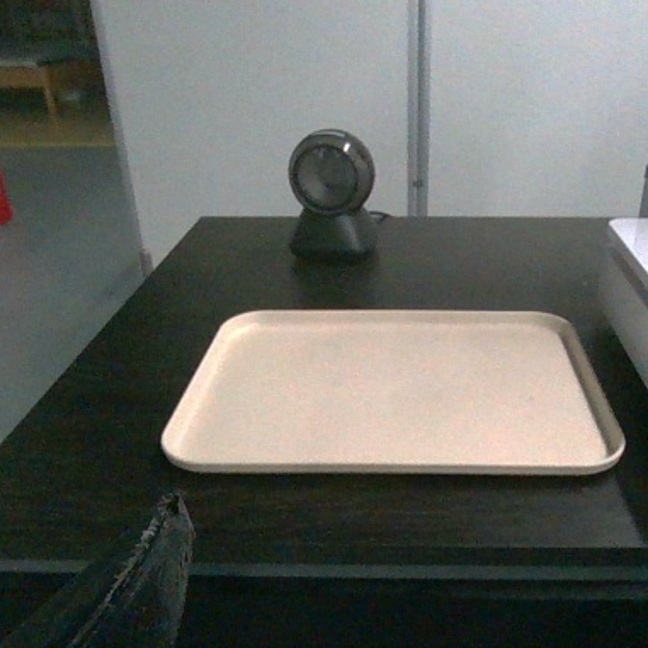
Which way must you shift to be aligned with the beige tray: left or right?
A. left B. right
A.
